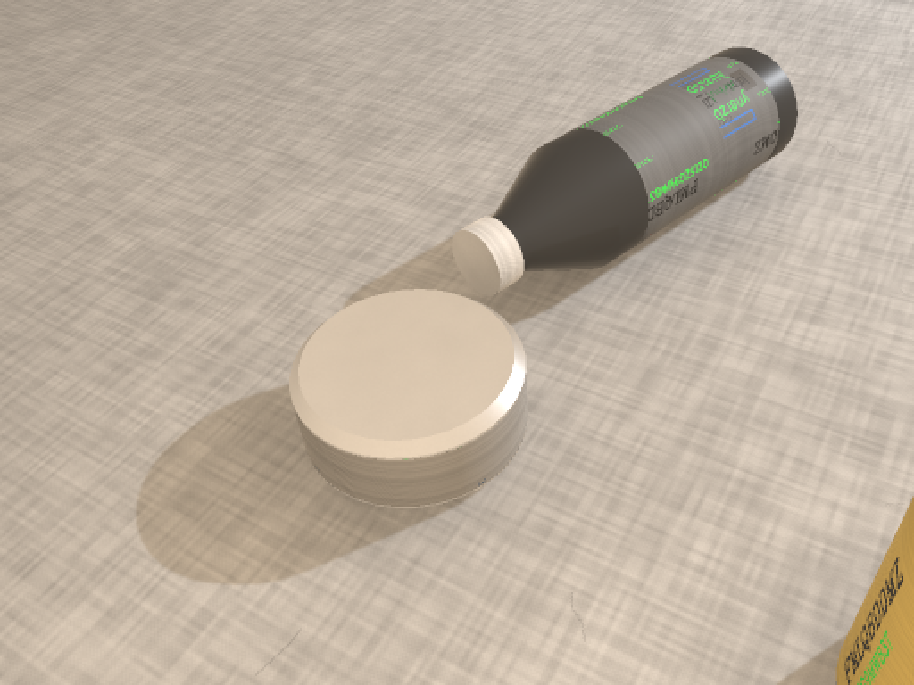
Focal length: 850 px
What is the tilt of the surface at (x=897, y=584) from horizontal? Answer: ~90 deg
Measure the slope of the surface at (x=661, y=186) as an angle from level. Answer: ~69 deg
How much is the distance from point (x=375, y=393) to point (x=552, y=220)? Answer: ~10.9 centimeters
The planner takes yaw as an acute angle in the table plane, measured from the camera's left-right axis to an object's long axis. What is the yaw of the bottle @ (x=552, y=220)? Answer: ~40 deg
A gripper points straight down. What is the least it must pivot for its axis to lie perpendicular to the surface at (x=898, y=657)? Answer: ~90 deg
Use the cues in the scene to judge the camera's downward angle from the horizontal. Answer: ~43 deg
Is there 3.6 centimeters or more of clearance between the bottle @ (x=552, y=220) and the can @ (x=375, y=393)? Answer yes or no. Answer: no
